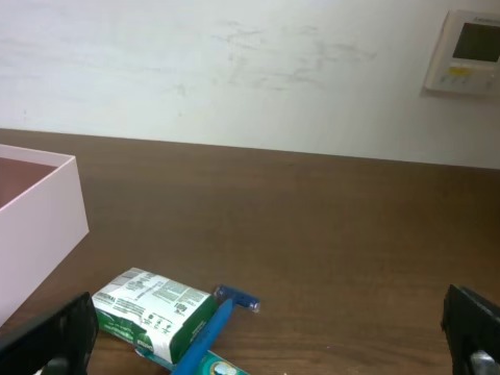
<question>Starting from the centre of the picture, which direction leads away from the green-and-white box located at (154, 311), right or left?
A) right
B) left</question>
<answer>A)</answer>
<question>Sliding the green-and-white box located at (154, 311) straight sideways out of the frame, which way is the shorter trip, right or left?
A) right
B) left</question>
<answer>B)</answer>
